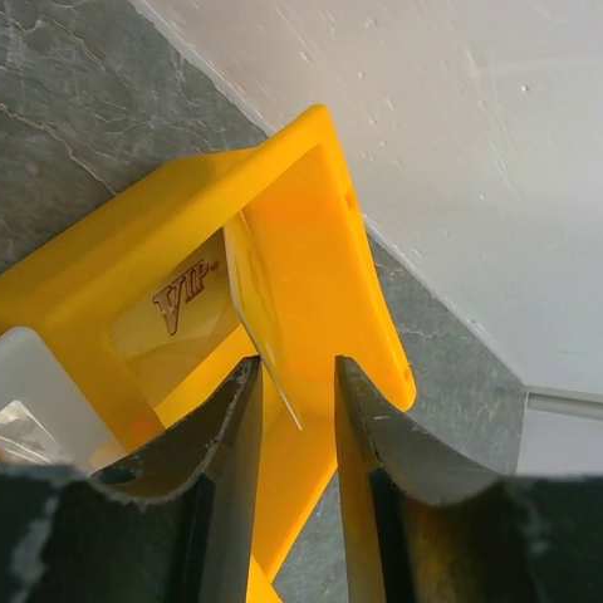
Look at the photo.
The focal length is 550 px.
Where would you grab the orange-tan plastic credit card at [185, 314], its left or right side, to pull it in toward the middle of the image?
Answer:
Right
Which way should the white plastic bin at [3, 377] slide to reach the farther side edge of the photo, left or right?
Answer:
Right
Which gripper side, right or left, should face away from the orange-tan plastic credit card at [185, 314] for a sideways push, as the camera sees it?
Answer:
Right
